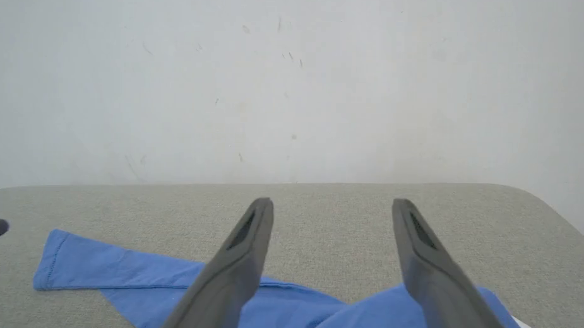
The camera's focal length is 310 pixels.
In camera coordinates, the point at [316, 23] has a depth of 0.568 m.
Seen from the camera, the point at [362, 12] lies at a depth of 0.547 m.
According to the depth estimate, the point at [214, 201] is 0.511 m from the camera.
